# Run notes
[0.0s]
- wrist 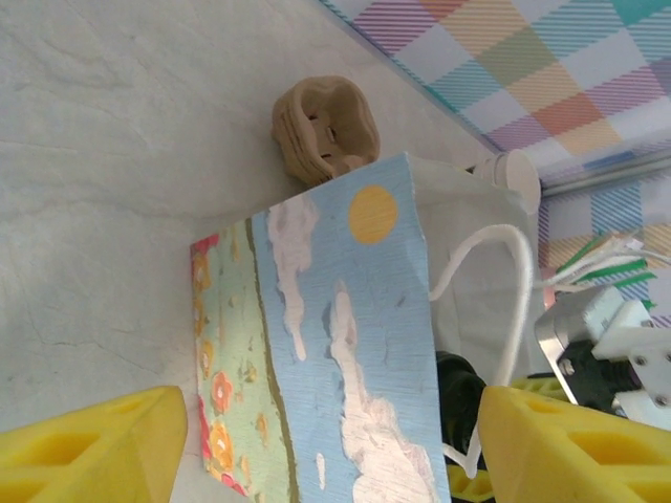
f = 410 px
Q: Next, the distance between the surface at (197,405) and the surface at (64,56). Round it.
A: 0.33 m
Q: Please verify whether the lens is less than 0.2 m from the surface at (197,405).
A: no
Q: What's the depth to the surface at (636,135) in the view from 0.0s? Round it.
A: 0.75 m
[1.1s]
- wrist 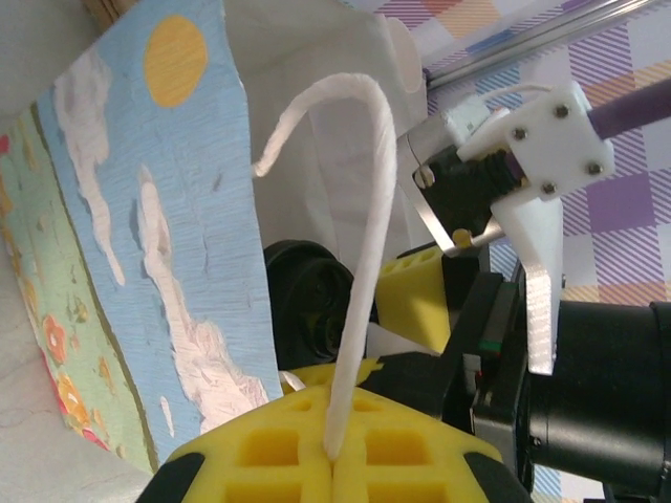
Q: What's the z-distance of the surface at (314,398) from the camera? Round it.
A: 0.08 m
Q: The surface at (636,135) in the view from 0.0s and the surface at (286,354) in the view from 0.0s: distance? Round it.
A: 0.81 m
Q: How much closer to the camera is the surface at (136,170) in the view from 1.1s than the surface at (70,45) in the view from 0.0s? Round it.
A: 0.20 m
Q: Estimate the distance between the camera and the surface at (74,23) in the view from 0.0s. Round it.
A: 0.36 m
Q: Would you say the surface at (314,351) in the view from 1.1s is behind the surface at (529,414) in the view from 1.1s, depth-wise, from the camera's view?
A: yes
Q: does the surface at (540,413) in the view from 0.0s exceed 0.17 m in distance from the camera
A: no
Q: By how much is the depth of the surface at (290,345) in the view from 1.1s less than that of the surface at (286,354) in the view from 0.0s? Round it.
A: 0.08 m
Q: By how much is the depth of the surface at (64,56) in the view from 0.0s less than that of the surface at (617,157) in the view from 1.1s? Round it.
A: 0.34 m
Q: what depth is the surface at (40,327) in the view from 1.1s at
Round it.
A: 0.28 m
